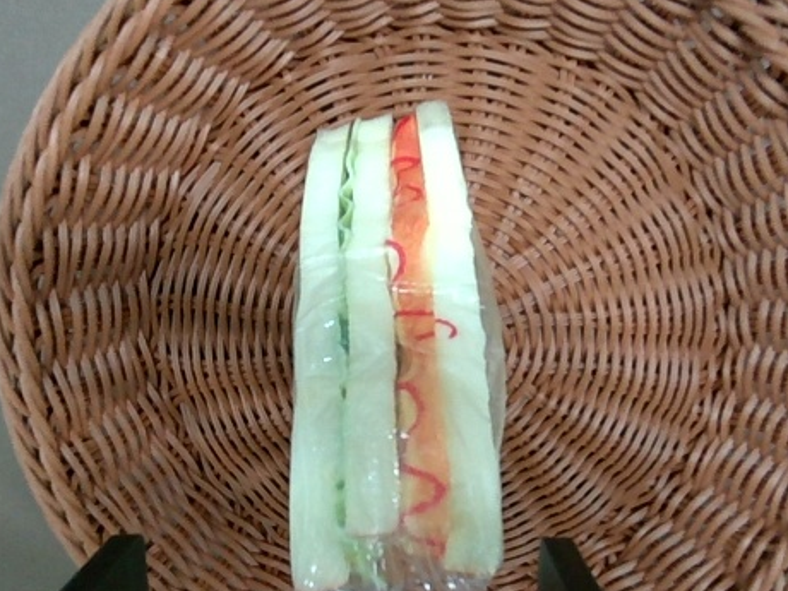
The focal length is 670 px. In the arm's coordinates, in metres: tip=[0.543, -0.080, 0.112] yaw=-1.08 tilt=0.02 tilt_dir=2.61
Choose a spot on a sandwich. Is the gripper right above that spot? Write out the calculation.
Sandwich: pixel (393, 377)
Where the gripper would land: (347, 547)
Gap right in the image ≈ 0.012 m
Gap up in the image ≈ 0.041 m
Image right, in the arm's axes = (cos(yaw), sin(yaw)) = (cos(-1.08), sin(-1.08)) = (0.471, -0.882)
Image up, in the arm's axes = (-sin(yaw), cos(yaw)) = (0.882, 0.471)
Move = gap right × image right + gap up × image up = 0.012 × (0.471, -0.882) + 0.041 × (0.882, 0.471) = (0.042, 0.009) m
New position = tip + move = (0.543, -0.080) + (0.042, 0.009) = (0.585, -0.071) m
Distance to move = √(0.042² + 0.009²) = 0.043 m
Lined up (within 0.02 m)? 0.043 ≥ 0.02, so no
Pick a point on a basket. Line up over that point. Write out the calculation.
Basket: pixel (667, 326)
Where the gripper would land: (347, 547)
Gap right in the image ≈ 0.112 m
Gap up in the image ≈ 0.039 m
Image right, in the arm's axes = (cos(yaw), sin(yaw)) = (cos(-1.08), sin(-1.08)) = (0.471, -0.882)
Image up, in the arm's axes = (-sin(yaw), cos(yaw)) = (0.882, 0.471)
Move = gap right × image right + gap up × image up = 0.112 × (0.471, -0.882) + 0.039 × (0.882, 0.471) = (0.087, -0.080) m
New position = tip + move = (0.543, -0.080) + (0.087, -0.080) = (0.630, -0.160) m
Distance to move = √(0.087² + (-0.080)²) = 0.118 m
Lined up before moving (within 0.02 m)? 0.118 ≥ 0.02, so no
